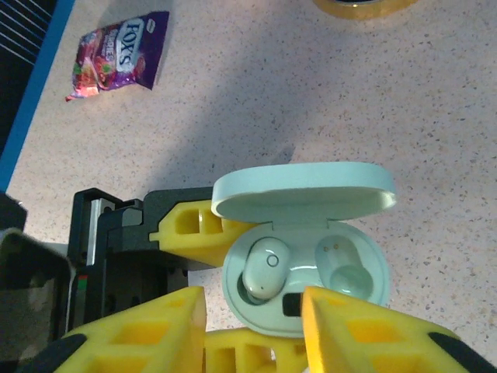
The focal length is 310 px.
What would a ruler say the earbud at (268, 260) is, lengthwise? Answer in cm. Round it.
Approximately 2 cm
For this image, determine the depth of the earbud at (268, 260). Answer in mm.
Approximately 108 mm
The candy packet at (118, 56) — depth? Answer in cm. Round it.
Approximately 43 cm
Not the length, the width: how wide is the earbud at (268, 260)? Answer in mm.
Approximately 15 mm
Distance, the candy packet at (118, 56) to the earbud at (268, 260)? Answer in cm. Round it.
Approximately 43 cm
